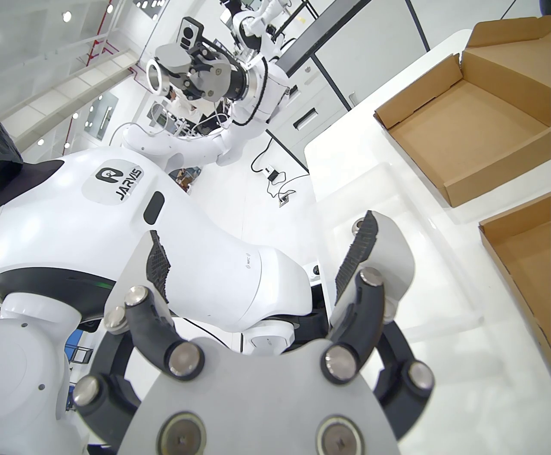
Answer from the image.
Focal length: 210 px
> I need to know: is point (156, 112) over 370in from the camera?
no
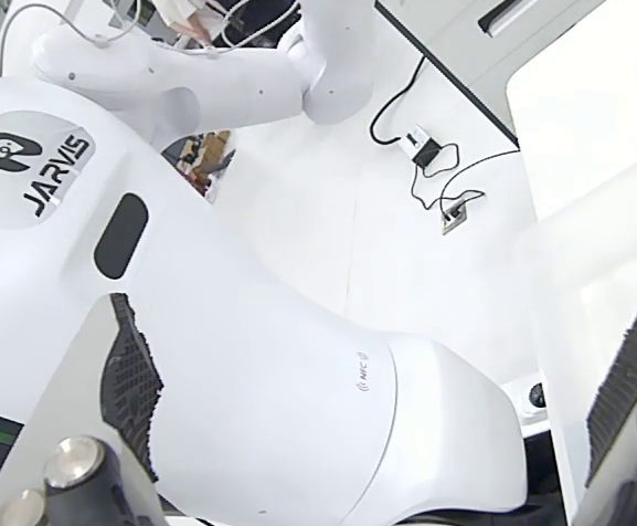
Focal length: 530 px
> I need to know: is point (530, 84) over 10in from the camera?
yes
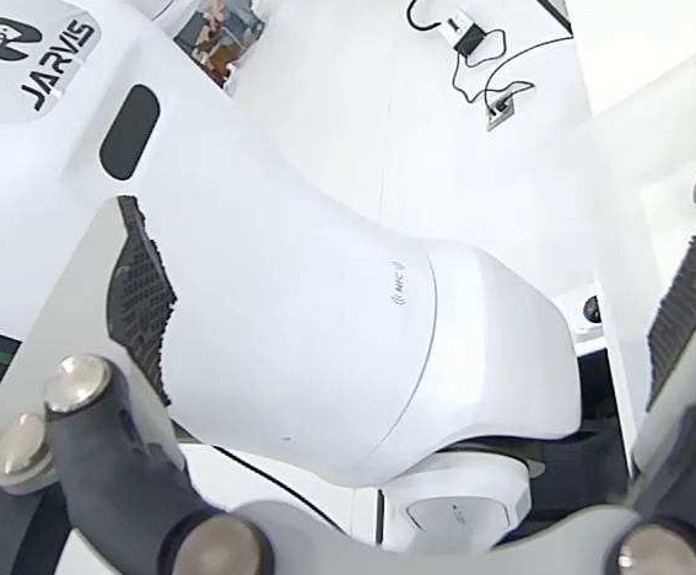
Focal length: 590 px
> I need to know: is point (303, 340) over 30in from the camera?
no
